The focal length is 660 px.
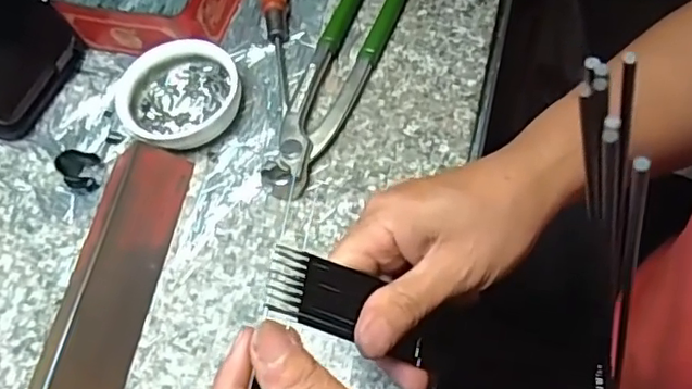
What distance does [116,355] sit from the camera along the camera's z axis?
1.209 feet

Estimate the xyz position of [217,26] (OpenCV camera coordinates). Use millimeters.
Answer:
(-85, -114, 455)

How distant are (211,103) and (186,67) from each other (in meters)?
0.035

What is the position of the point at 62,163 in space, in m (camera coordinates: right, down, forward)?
(-0.164, -0.019, 0.413)

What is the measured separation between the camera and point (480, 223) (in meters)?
0.286

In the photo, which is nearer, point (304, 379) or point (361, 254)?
point (304, 379)

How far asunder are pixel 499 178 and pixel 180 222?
0.199 metres

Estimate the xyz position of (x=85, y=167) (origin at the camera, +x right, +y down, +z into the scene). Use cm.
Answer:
(-15.6, -1.7, 42.6)

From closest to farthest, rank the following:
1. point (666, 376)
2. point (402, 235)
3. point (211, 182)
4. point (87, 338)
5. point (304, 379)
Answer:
point (304, 379), point (402, 235), point (666, 376), point (87, 338), point (211, 182)

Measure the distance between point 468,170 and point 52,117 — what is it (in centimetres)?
29.5

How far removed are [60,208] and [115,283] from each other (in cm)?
7.7

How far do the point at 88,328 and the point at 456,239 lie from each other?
202 mm

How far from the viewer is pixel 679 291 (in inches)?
12.36

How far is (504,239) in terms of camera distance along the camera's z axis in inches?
11.40

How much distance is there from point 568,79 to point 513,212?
0.614m

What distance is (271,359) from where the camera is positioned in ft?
0.829

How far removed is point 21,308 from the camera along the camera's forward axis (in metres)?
0.397

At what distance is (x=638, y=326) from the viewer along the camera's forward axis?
36.1 cm

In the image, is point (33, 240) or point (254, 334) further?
point (33, 240)

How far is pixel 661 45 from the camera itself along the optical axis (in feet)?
1.151

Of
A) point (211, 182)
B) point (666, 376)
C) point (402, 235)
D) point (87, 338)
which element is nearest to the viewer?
point (402, 235)

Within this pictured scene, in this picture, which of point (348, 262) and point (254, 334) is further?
point (348, 262)

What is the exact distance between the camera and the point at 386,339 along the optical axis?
0.928 feet
